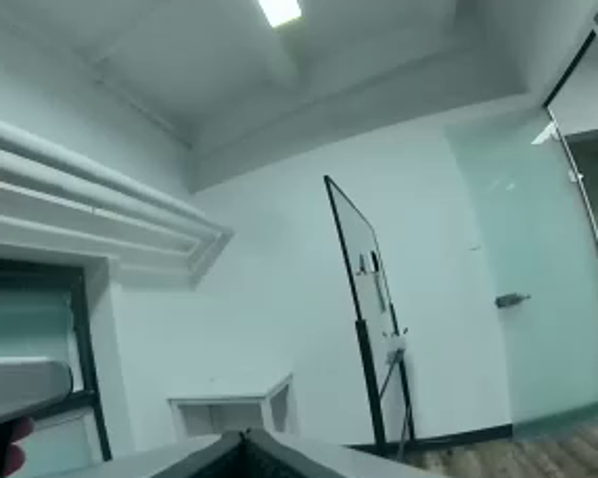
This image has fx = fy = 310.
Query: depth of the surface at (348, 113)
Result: The camera is 2.78 metres from the surface at (348, 113).
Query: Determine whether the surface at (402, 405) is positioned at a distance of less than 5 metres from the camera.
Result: yes
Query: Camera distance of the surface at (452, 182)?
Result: The depth is 2.33 metres.
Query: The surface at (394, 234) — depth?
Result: Roughly 2.40 metres from the viewpoint.
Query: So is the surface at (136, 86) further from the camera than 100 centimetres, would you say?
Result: yes
